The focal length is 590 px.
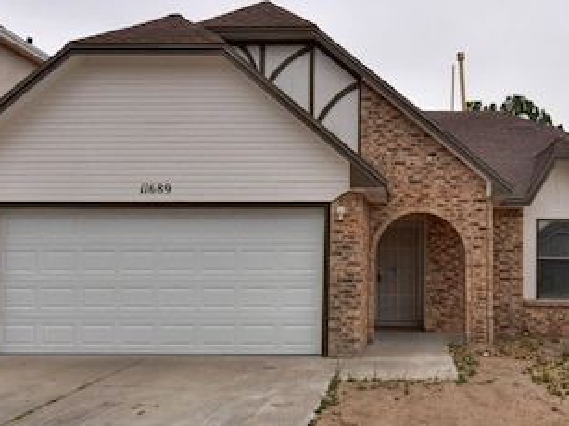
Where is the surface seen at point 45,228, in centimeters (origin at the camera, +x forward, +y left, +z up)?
(937, 334, -25)

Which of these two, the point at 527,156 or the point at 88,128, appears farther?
the point at 527,156

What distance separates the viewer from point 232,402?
20.7 feet

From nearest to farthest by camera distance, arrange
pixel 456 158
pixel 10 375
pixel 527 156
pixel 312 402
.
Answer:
pixel 312 402 < pixel 10 375 < pixel 456 158 < pixel 527 156

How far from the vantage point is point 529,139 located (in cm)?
1266

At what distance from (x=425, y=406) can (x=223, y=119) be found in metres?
4.95

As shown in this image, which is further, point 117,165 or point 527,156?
point 527,156

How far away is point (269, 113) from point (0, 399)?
4773 millimetres

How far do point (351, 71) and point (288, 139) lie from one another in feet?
7.28

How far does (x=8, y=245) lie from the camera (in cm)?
952

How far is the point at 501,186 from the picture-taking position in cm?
958

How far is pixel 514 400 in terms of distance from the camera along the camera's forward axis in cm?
594

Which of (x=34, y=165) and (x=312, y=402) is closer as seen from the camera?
(x=312, y=402)

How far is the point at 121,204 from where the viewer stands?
9.09 meters

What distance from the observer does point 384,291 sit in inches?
472

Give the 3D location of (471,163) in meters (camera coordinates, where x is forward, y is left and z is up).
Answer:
(9.52, -3.12, 0.83)

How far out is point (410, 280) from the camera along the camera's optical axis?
1188cm

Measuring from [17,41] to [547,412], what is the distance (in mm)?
16198

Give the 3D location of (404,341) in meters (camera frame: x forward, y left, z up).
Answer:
(9.84, -2.07, -2.20)

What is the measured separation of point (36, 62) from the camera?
720 inches

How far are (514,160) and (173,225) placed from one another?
7.07 meters

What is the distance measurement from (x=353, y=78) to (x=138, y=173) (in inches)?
151

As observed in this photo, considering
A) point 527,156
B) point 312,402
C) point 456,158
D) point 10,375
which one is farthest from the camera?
point 527,156
